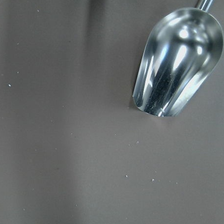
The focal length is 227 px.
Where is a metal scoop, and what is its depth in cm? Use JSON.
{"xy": [177, 63], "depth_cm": 31.7}
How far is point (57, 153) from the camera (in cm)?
35.2
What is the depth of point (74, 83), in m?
0.344
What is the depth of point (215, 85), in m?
0.338
